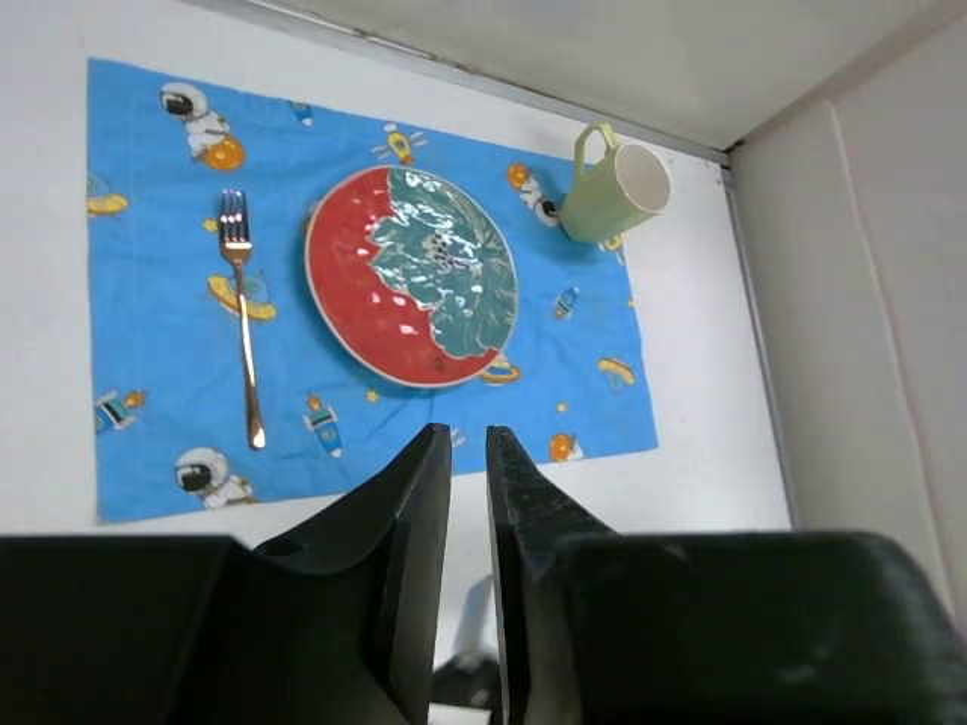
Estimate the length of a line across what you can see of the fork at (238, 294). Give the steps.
Real size ≈ 21.4 cm
Opposite edges: (231, 190), (249, 445)
Size in pixels = √((249 − 231)² + (445 − 190)²) = 256 px
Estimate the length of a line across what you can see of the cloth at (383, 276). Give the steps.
Real size ≈ 55.0 cm
Opposite edges: (90, 291), (623, 264)
Size in pixels = √((623 − 90)² + (291 − 264)²) = 534 px
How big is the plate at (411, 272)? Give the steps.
Real size ≈ 21.4 cm
Opposite edges: (334, 188), (490, 364)
Size in pixels = √((490 − 334)² + (364 − 188)²) = 235 px
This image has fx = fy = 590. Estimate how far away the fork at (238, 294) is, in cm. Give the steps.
Depth = focal length × real size / size in pixels = 590 × 21.4 / 256 = 49.3 cm
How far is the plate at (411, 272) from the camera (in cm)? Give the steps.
Depth = focal length × real size / size in pixels = 590 × 21.4 / 235 = 53.7 cm
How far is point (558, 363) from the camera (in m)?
0.641
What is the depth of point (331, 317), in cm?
49.7
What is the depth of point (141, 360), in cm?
43.5
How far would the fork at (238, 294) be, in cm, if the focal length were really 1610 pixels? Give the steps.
Depth = focal length × real size / size in pixels = 1610 × 21.4 / 256 = 134.6 cm
